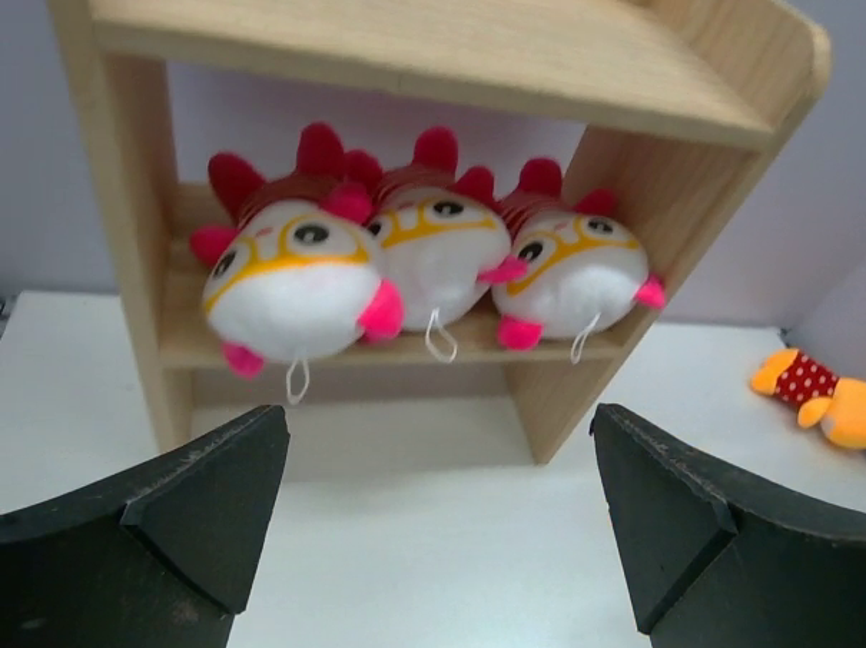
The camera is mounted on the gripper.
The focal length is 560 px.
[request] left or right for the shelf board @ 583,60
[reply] right
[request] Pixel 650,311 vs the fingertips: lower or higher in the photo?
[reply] higher
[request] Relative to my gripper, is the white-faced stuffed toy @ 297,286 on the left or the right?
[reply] left
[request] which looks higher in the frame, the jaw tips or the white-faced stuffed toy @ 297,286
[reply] the white-faced stuffed toy @ 297,286
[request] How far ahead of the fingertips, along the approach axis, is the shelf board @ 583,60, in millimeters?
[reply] 265
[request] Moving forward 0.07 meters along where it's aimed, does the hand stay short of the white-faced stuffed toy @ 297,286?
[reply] yes
